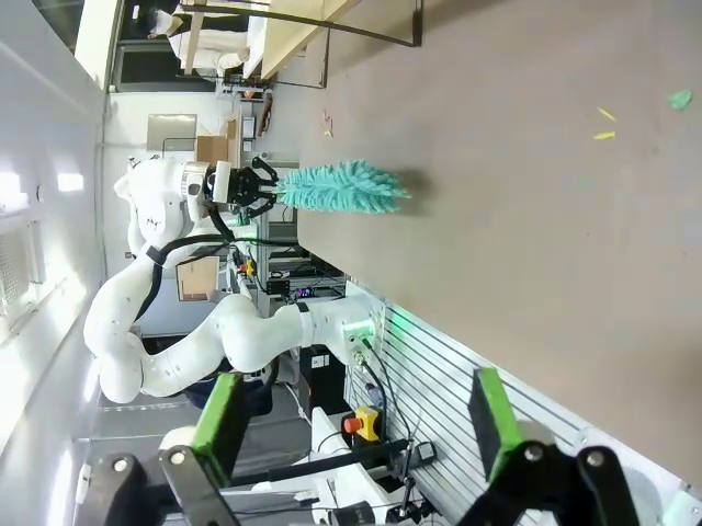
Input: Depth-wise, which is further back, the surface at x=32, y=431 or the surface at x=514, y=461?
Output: the surface at x=32, y=431
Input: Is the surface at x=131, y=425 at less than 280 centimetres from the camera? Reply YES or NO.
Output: NO
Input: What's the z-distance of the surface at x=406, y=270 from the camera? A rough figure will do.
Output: approx. 63 centimetres
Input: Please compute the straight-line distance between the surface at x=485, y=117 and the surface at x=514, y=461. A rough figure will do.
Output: approx. 45 centimetres
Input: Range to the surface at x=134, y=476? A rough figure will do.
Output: approx. 8 centimetres
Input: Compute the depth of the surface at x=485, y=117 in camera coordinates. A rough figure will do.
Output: approx. 44 centimetres
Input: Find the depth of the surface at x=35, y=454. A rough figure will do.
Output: approx. 237 centimetres
